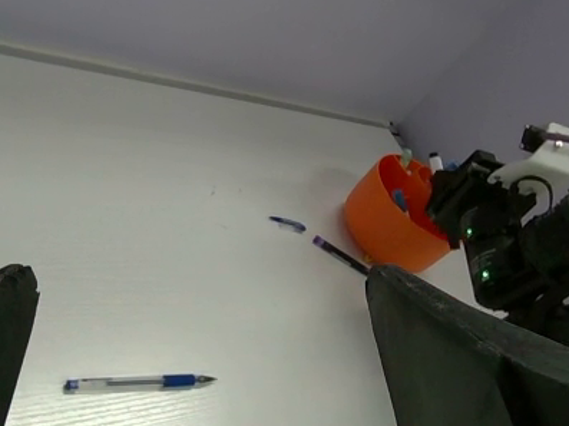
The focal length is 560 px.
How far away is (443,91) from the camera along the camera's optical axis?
1057 mm

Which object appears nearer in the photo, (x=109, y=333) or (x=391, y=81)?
(x=109, y=333)

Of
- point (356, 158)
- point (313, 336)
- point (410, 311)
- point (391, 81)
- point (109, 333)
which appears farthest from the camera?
point (391, 81)

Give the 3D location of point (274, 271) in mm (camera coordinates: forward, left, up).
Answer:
(643, 13, -67)

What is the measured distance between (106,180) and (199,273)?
14.2 centimetres

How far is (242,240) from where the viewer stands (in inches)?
25.46

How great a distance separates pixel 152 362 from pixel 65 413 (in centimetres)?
9.0

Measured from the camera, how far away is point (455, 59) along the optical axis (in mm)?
1027

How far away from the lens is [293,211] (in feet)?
2.410

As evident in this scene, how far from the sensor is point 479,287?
0.541 metres

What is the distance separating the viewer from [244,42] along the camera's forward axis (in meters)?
0.805

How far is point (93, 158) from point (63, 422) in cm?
29.1

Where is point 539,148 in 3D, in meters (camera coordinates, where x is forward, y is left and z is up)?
(0.539, -0.232, 0.059)

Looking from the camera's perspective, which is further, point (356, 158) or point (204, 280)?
point (356, 158)

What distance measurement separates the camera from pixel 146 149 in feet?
2.143

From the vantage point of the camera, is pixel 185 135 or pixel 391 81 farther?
pixel 391 81

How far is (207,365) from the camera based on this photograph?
512 mm

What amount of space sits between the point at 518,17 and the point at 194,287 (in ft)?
2.379

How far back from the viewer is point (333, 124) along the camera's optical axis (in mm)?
949

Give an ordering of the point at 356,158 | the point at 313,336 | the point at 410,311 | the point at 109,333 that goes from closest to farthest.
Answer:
the point at 410,311 → the point at 109,333 → the point at 313,336 → the point at 356,158

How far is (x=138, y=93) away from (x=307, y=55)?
0.293 m

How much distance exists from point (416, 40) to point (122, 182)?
58.3cm

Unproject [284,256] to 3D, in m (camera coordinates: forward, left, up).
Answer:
(0.669, 0.001, -0.051)
